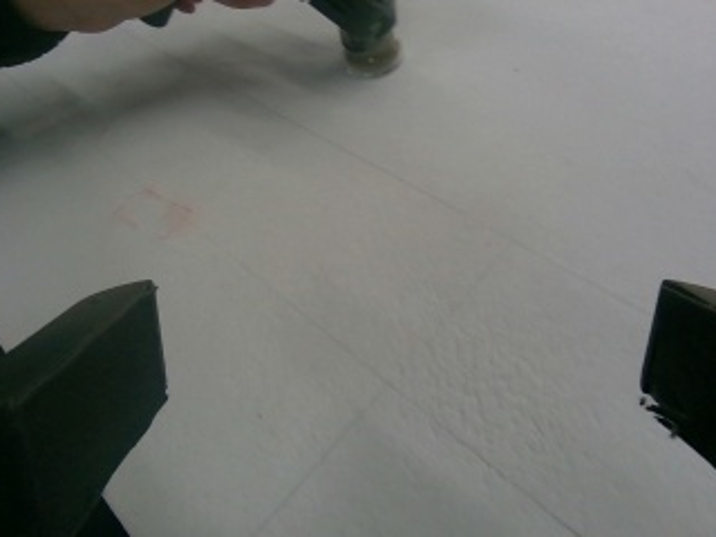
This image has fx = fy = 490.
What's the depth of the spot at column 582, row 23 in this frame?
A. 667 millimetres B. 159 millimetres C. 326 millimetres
C
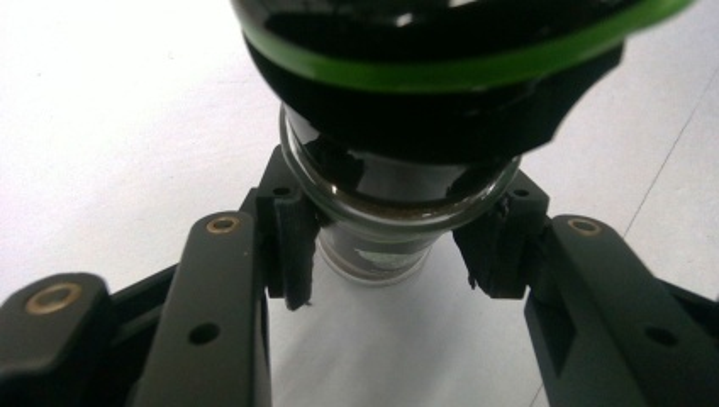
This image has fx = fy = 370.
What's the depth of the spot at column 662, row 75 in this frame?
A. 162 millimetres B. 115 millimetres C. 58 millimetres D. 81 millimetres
A
